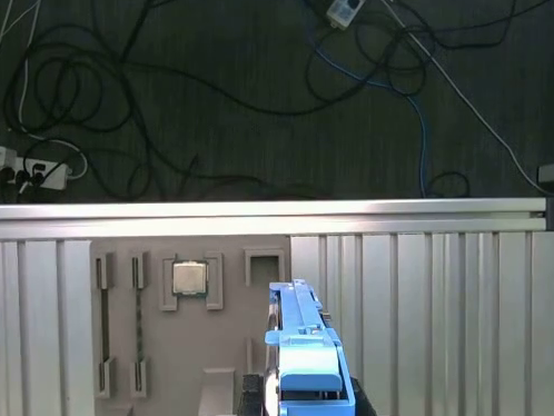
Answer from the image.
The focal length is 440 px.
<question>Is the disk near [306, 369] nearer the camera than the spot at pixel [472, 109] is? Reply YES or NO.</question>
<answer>YES.</answer>
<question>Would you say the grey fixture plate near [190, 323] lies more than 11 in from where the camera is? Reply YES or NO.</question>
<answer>YES.</answer>
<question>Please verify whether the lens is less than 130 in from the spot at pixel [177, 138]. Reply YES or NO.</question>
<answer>YES.</answer>
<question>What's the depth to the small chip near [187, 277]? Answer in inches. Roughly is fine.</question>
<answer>Approximately 18 in.</answer>
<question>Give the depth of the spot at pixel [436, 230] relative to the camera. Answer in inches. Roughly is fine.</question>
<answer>Approximately 19 in.</answer>
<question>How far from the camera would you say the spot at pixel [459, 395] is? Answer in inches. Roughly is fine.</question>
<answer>Approximately 19 in.</answer>
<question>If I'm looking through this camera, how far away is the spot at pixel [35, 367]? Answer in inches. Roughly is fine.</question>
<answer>Approximately 18 in.</answer>
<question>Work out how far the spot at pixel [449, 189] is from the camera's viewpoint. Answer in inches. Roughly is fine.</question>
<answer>Approximately 54 in.</answer>
